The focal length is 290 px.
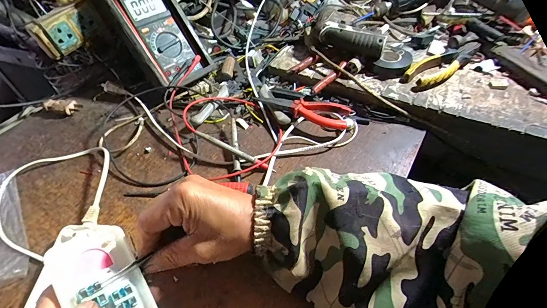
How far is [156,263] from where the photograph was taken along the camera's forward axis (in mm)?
269

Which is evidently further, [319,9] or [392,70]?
[319,9]

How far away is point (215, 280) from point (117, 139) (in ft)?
0.96

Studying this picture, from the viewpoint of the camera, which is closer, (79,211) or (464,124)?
(79,211)

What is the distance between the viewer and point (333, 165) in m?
0.42

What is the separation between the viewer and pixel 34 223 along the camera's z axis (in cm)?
37.2

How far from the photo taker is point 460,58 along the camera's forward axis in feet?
1.60

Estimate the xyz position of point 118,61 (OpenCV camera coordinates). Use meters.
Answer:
(-0.293, -0.175, 0.555)

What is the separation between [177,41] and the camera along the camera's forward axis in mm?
520

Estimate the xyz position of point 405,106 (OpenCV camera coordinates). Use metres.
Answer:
(0.207, -0.074, 0.460)

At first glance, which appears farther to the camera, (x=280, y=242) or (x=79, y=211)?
(x=79, y=211)

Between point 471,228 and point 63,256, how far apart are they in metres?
0.36

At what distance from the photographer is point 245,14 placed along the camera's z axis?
0.70 m

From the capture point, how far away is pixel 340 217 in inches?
10.62

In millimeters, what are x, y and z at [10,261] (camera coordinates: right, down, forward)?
(-301, 122, 335)

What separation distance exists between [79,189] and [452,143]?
0.56 meters

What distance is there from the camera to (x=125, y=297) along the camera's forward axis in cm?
24.9

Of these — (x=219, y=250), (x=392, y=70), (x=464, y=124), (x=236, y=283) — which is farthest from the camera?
(x=392, y=70)

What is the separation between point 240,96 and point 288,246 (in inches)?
12.98

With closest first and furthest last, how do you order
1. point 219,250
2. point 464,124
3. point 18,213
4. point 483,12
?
point 219,250, point 18,213, point 464,124, point 483,12

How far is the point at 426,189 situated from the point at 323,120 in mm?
183

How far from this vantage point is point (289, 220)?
256 millimetres

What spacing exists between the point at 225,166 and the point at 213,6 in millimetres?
390
